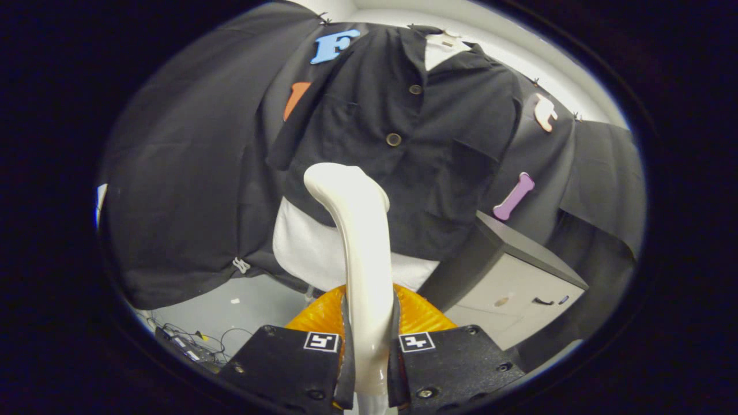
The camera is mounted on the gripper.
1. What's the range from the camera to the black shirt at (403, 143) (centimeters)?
roughly 27.8 cm
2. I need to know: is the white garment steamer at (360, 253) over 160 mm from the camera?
no
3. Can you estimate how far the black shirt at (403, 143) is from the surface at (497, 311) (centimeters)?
roughly 40.9 cm
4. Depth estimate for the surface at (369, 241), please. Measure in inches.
roughly 4.6 in
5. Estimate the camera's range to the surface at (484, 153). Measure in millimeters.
roughly 268 mm
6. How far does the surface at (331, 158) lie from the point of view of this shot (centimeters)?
roughly 29.8 cm
